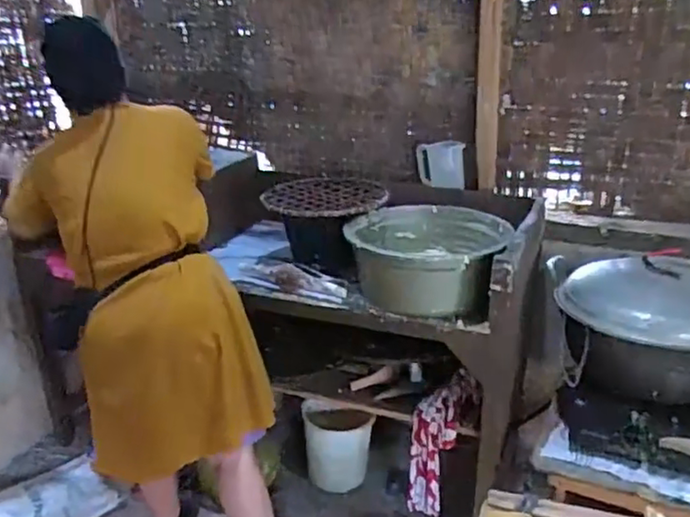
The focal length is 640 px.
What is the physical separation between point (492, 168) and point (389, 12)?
605mm

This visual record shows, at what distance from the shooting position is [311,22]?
2.218m

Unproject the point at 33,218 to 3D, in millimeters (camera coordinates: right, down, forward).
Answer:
(-901, -115, 1864)

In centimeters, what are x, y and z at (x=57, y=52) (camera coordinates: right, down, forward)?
(-67.3, -48.2, 150.9)

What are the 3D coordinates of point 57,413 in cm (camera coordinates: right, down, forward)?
(-107.4, 57.7, 240.1)

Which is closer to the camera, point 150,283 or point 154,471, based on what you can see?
point 150,283

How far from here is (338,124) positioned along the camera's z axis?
7.500 ft

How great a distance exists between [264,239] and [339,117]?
505 mm

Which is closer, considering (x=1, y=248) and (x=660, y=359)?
(x=660, y=359)

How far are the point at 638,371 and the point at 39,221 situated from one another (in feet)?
5.459

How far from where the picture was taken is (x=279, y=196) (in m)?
1.847

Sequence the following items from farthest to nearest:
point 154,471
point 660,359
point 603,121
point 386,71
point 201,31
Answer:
1. point 201,31
2. point 386,71
3. point 603,121
4. point 154,471
5. point 660,359

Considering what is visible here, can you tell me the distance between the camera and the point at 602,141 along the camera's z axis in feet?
6.490

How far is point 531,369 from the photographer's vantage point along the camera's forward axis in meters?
2.138

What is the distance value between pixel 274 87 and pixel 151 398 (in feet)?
4.227

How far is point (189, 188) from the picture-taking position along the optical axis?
5.185 ft

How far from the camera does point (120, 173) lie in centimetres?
144.7

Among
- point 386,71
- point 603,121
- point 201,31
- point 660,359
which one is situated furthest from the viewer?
point 201,31

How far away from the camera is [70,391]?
2.419m

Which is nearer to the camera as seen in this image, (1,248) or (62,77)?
(62,77)

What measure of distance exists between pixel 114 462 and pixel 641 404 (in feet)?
4.420

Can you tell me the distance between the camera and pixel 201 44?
96.89 inches

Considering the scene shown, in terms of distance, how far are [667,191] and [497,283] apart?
0.869 meters
